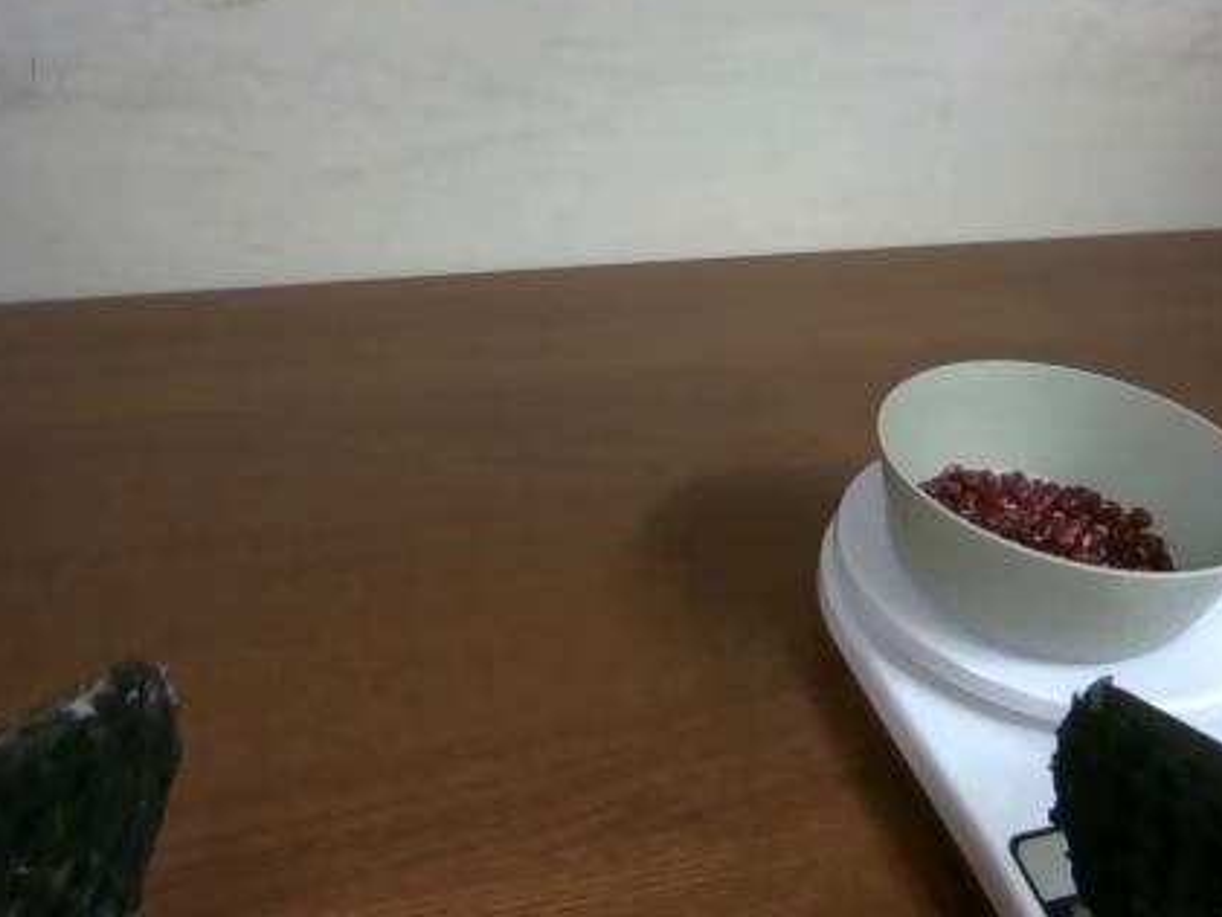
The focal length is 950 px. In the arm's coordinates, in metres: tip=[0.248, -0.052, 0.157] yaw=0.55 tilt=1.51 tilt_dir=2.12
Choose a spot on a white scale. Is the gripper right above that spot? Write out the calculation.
White scale: at (970, 700)
Going straight down, the gripper lands: below the image
Offset right in the image: about 0.107 m
Offset up in the image: about 0.138 m
Image right, in the arm's axes = (cos(yaw), sin(yaw)) = (cos(0.55), sin(0.55)) = (0.853, 0.523)
Image up, in the arm's axes = (-sin(yaw), cos(yaw)) = (-0.523, 0.853)
Move = offset right * image right + offset up * image up = 0.107 * (0.853, 0.523) + 0.138 * (-0.523, 0.853) = (0.019, 0.174) m
Goal = tip + move = (0.248, -0.052) + (0.019, 0.174) = (0.267, 0.122) m
Length of the move = sqrt(0.019^2 + 0.174^2) = 0.175 m
Lined up (within 0.02 m)? 0.175 >= 0.02, so no
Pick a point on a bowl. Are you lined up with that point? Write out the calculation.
Bowl: at (1055, 422)
Going straight down, the gripper lands: below the image
Offset right in the image: about 0.159 m
Offset up in the image: about 0.232 m
Image right, in the arm's axes = (cos(yaw), sin(yaw)) = (cos(0.55), sin(0.55)) = (0.853, 0.523)
Image up, in the arm's axes = (-sin(yaw), cos(yaw)) = (-0.523, 0.853)
Move = offset right * image right + offset up * image up = 0.159 * (0.853, 0.523) + 0.232 * (-0.523, 0.853) = (0.014, 0.281) m
Goal = tip + move = (0.248, -0.052) + (0.014, 0.281) = (0.262, 0.229) m
Length of the move = sqrt(0.014^2 + 0.281^2) = 0.281 m
Lined up (within 0.02 m)? 0.281 >= 0.02, so no
